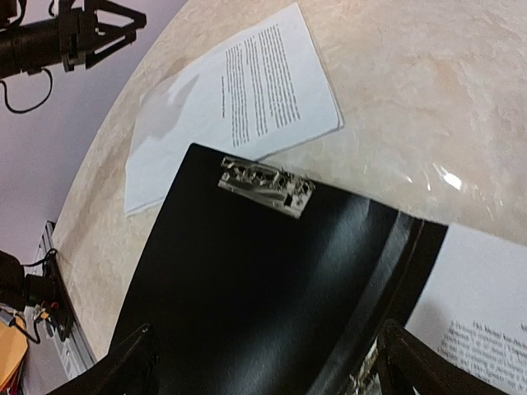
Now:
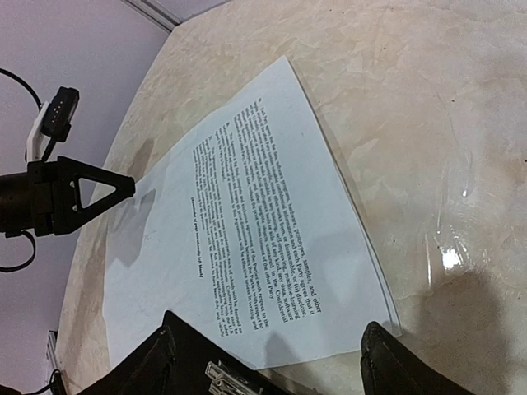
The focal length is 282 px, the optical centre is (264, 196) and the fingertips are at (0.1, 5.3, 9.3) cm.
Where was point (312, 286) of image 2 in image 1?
[297, 106]
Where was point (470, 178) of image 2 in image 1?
[386, 62]
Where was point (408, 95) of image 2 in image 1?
[362, 27]
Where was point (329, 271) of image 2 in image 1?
[307, 99]
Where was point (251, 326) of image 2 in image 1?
[256, 135]
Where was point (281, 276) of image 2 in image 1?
[278, 105]
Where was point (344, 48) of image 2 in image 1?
[333, 3]
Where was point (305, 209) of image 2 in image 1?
[298, 73]
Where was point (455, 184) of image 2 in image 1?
[377, 64]
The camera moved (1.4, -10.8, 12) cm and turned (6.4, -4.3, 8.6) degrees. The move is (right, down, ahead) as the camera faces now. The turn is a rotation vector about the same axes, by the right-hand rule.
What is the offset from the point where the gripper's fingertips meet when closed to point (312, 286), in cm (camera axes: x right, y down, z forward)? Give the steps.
In image 1: (297, 106)
Lens distortion: small
Without the rotation = (297, 106) rotated by (-6.4, 4.3, -8.6) degrees = (306, 133)
Shift in y = 133 − 286 = -153 px
Pixels from centre = 133 − 196 = -63 px
Depth = (focal length × move down − pixels from centre × move ahead) / shift = (282 × (-10.8) − (-63) × 12) / (-153) = (-3045.6 − (-756)) / (-153) = -2289.6 / (-153) = 15.0 cm
Right of the camera ≈ 2.7 cm
Down from the camera ≈ 5.0 cm
From the fingertips = (right, down, depth) − fingertips = (2.7, 5.0, 15.0) − (0.1, 5.3, 9.3) = (2.6, -0.3, 5.7) cm
Between the fingers? no
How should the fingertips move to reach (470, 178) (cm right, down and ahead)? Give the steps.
In image 1: (386, 62)
Lens distortion: too large to triangulate
Depth ≈ 10.9 cm
Right of the camera ≈ 9.8 cm
Down from the camera ≈ -0.8 cm
From the fingertips = (right, down, depth) − fingertips = (9.8, -0.8, 10.9) − (0.1, 5.3, 9.3) = (9.7, -6.1, 1.6) cm
Between the fingers? no
